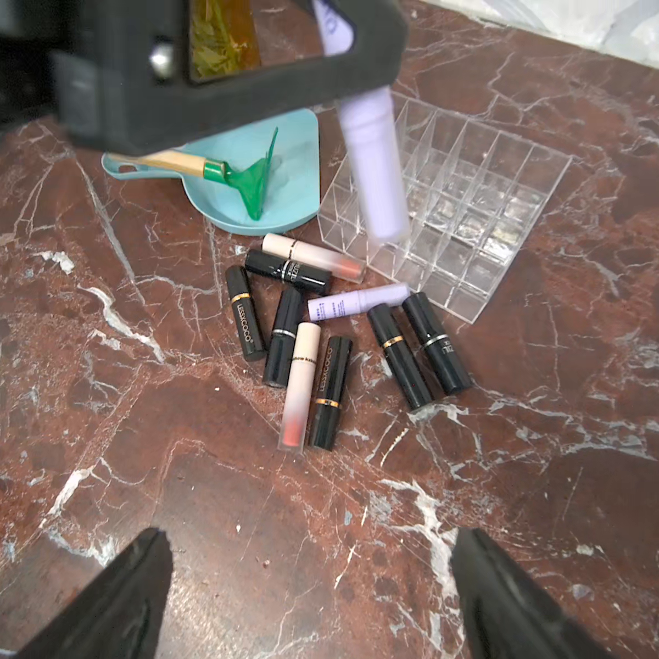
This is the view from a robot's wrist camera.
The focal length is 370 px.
> Moving the pale pink tube at 306,348 horizontally to reach the organizer at 452,245: right or left?
right
> In the frame, which way do you look from the pale pink tube at 306,348 to find the organizer at 452,245: down or up?
up
